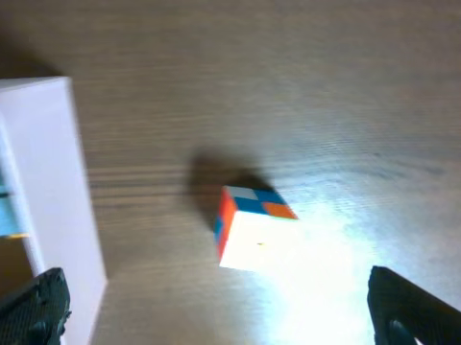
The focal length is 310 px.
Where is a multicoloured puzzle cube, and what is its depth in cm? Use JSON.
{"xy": [256, 224], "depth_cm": 22.8}
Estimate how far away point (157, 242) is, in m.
0.284
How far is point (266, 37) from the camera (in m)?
0.233
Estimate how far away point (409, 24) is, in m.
0.241
